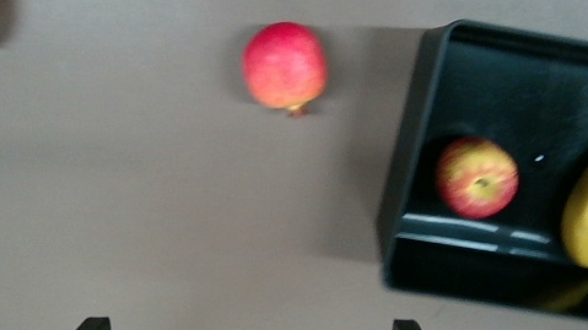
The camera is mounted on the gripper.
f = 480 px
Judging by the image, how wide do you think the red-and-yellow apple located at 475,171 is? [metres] 0.077 metres
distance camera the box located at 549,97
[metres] 0.476 metres
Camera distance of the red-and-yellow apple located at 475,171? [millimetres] 432 millimetres
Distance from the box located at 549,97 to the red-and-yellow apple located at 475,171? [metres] 0.127 metres
